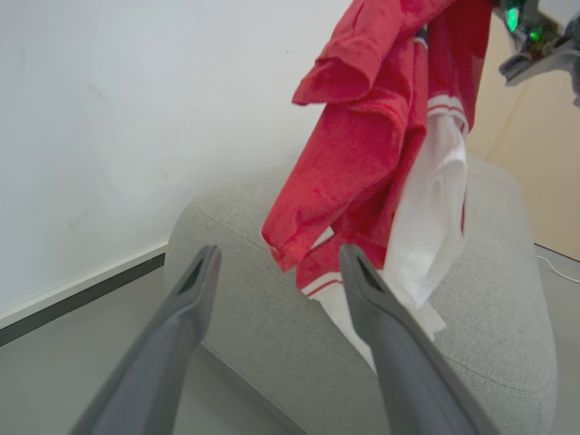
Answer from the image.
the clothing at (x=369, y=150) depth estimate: 7 inches
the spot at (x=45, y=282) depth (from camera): 21 inches
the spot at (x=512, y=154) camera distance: 43 inches
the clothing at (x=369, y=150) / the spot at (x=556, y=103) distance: 46 inches
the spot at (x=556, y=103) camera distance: 38 inches
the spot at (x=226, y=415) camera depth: 19 inches
